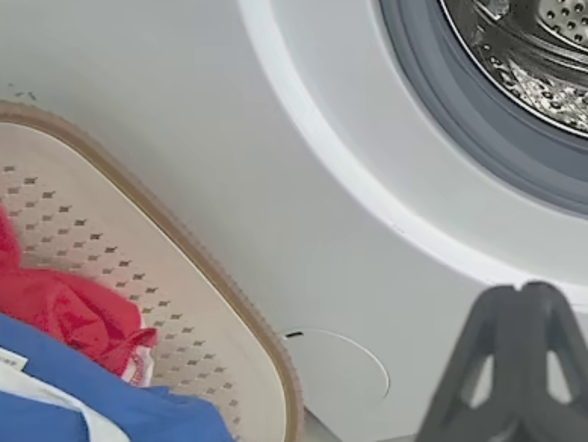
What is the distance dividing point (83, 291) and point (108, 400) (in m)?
0.10

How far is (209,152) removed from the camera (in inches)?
22.21

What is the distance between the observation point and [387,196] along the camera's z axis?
54.4cm

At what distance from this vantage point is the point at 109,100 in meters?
0.57

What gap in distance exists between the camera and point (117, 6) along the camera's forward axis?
1.693 ft

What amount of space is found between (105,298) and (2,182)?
0.09 meters

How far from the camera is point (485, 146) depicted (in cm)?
49.5

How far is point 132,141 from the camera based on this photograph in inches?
23.09

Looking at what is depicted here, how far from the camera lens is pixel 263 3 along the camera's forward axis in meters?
0.49

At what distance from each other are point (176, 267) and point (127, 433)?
117 mm

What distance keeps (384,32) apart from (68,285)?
263mm

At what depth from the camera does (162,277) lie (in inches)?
22.06

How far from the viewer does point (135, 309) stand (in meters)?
0.57

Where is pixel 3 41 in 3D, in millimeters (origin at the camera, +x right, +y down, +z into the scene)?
(-180, -116, 572)

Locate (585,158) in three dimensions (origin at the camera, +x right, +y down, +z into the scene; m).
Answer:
(0.198, -0.046, 0.497)

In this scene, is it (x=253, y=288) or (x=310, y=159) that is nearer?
(x=310, y=159)

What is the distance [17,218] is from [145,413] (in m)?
0.16

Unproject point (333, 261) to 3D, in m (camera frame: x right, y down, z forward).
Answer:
(0.029, 0.030, 0.591)

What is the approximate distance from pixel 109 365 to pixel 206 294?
0.08 m
